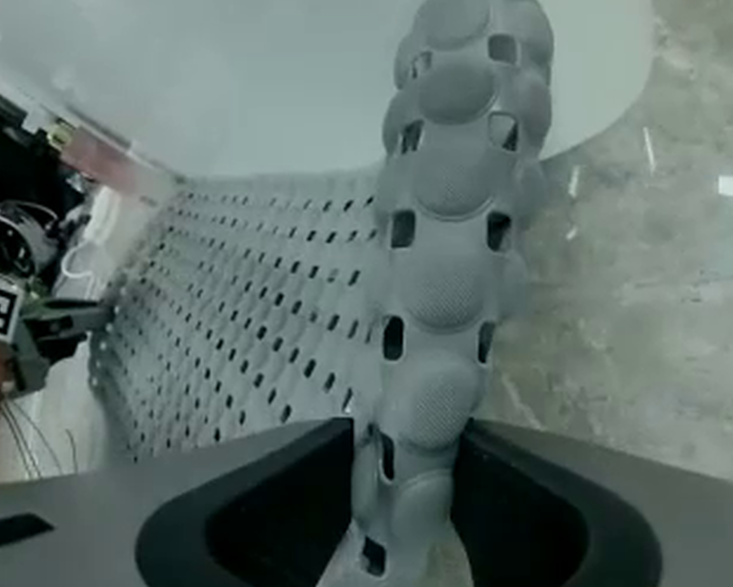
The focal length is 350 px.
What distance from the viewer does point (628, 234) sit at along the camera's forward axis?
0.136 metres

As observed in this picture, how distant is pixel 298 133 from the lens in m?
0.251

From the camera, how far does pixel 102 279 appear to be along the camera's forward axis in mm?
630

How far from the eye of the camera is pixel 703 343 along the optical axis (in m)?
0.105

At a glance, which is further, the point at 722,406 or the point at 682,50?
the point at 682,50

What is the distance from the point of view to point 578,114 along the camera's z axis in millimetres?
152

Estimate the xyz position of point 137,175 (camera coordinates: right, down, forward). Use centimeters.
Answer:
(-35.5, -16.9, 48.9)

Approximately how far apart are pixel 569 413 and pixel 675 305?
6.4 cm

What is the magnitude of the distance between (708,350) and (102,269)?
876mm

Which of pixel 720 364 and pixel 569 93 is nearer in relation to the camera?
pixel 720 364

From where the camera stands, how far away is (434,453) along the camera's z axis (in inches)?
3.79

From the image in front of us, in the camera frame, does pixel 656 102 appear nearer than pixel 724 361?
No

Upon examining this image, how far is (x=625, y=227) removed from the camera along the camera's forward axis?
0.452 feet

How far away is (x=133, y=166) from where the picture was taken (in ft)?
1.574

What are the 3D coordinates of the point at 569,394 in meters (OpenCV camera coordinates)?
(0.082, 0.044, 0.133)

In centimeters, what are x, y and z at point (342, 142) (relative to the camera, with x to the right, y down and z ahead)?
(-1.9, -10.7, 24.2)

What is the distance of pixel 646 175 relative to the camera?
5.37 inches

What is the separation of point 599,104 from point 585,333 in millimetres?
122

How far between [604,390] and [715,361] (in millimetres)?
46

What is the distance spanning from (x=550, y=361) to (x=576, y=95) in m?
0.133

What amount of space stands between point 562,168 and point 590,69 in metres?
0.055

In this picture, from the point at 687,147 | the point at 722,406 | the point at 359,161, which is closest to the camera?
the point at 722,406

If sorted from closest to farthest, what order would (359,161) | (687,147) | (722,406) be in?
1. (722,406)
2. (687,147)
3. (359,161)
